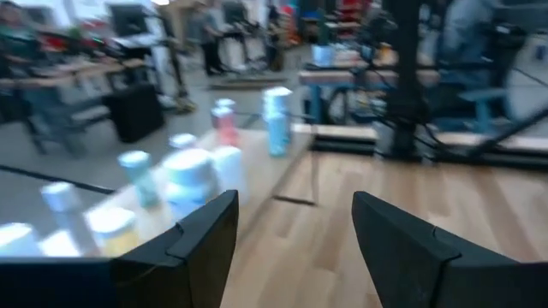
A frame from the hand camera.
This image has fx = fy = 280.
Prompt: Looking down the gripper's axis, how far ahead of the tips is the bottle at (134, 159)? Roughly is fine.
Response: 18cm

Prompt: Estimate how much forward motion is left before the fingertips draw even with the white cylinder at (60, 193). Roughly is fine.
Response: 11cm

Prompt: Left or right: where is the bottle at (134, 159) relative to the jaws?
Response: left

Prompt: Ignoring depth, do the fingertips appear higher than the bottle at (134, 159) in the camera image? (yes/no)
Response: no

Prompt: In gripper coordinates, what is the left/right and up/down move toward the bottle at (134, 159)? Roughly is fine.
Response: 17cm left; 5cm down

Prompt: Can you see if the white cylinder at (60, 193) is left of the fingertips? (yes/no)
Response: yes

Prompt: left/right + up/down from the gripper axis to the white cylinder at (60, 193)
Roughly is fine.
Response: 19cm left; 5cm down

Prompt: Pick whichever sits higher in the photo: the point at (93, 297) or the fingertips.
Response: the fingertips

